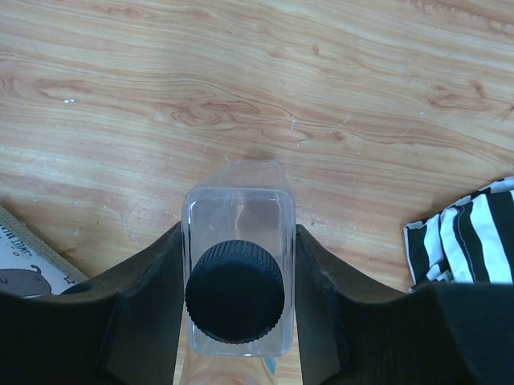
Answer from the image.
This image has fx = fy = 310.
**How about the black cap seen at (235, 293), does it exceed 2 centimetres across? Return a boolean.**
True

**Which is the more distant of the black-white striped cloth seen at (474, 233) and the black cap seen at (235, 293)? Tell me briefly.**
It would be the black-white striped cloth.

